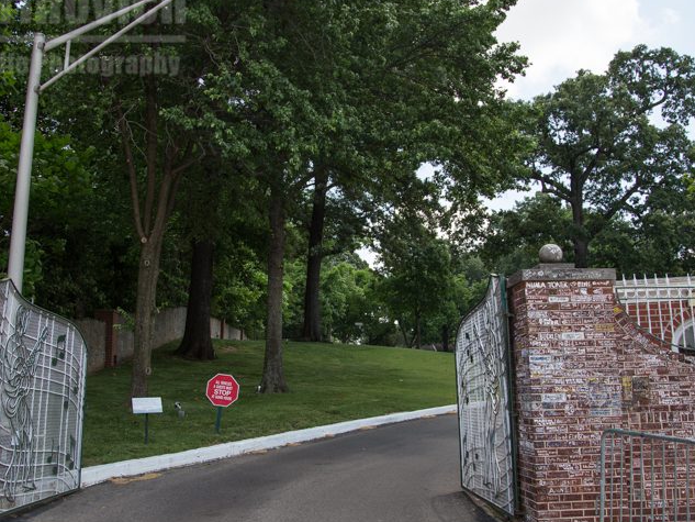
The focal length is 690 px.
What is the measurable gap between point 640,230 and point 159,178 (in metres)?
24.6

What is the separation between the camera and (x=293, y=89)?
14865 millimetres

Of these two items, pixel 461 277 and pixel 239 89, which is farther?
pixel 461 277

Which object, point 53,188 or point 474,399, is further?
point 53,188

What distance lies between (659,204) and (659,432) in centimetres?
3141

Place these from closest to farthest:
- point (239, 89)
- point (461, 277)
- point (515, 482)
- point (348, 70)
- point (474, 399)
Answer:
1. point (515, 482)
2. point (474, 399)
3. point (239, 89)
4. point (348, 70)
5. point (461, 277)

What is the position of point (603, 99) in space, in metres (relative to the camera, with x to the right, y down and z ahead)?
(13.06, -8.26, 36.20)

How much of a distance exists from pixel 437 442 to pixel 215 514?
24.9ft

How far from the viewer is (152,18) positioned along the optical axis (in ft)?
48.3

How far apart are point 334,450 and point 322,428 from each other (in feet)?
6.76

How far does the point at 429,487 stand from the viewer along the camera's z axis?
971 cm

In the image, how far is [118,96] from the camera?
16.3m

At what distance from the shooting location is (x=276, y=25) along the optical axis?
16.2 metres

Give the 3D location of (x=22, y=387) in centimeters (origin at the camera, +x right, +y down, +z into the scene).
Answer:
(-374, 145, 783)

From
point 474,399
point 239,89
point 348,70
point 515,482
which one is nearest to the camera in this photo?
point 515,482

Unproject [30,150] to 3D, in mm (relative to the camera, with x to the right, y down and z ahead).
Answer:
(-4473, -1564, 9614)

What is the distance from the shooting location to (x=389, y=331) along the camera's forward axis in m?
73.9

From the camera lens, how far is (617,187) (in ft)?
123

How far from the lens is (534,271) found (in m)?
6.96

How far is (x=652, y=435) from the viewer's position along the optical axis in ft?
19.3

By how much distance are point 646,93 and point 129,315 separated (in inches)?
1152

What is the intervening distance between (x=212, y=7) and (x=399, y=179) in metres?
6.84
